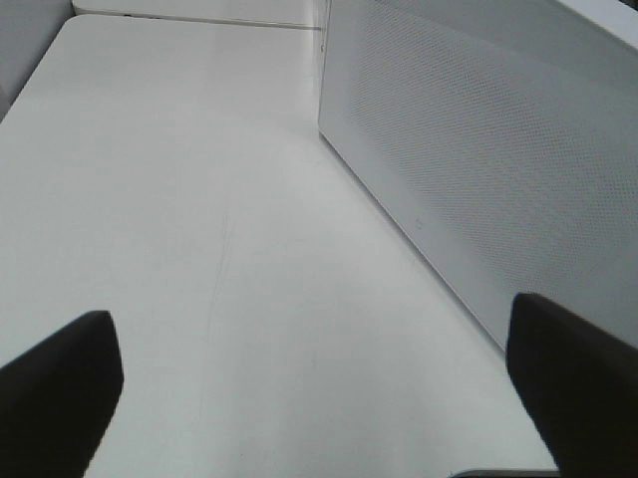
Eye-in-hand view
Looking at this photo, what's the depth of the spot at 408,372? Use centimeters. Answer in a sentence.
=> From where the picture was taken, the spot at 408,372 is about 38.0 cm away.
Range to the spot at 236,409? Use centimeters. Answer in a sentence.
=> Relative to the camera, the spot at 236,409 sits at a depth of 35.3 cm.
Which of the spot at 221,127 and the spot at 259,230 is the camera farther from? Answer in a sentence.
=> Depth comparison of the spot at 221,127 and the spot at 259,230: the farther is the spot at 221,127.
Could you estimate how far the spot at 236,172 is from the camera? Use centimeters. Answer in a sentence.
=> Measured from the camera, the spot at 236,172 is 50.6 cm away.
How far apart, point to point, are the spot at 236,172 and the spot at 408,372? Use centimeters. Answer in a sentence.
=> Between the spot at 236,172 and the spot at 408,372, the distance is 25.8 cm.
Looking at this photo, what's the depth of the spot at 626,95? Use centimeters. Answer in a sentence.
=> Relative to the camera, the spot at 626,95 sits at a depth of 24.0 cm.
